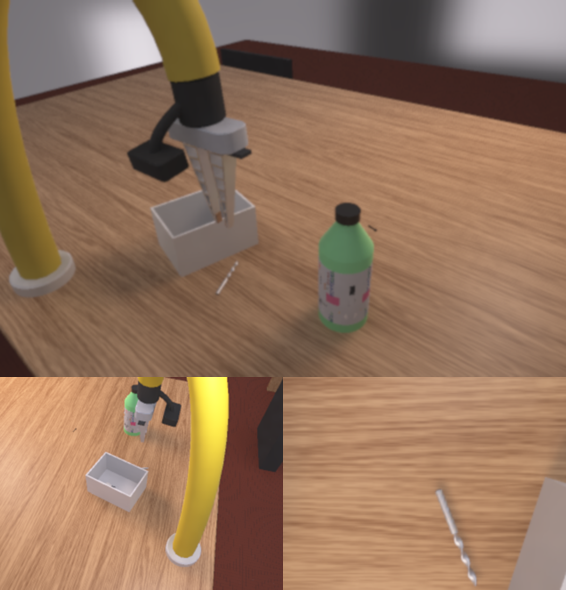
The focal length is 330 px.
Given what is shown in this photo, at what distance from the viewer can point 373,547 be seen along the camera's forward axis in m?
0.238

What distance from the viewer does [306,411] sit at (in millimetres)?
227

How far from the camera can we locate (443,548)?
9.19 inches

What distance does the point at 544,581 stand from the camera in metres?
0.173

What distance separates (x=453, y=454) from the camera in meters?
0.223

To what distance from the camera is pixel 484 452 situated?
221mm

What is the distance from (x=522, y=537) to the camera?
0.227 metres
